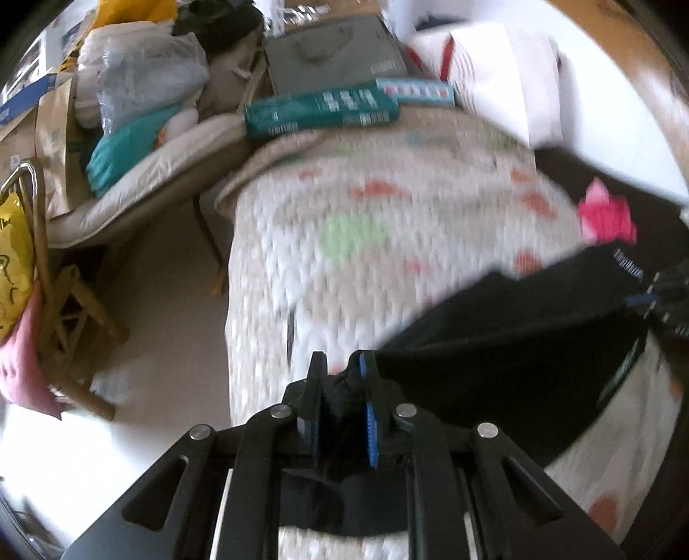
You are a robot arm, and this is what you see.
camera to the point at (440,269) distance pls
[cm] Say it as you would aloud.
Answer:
Twenty-nine centimetres.
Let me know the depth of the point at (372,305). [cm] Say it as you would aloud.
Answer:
Twenty-five centimetres.
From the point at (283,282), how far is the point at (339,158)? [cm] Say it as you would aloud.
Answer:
Thirty centimetres.
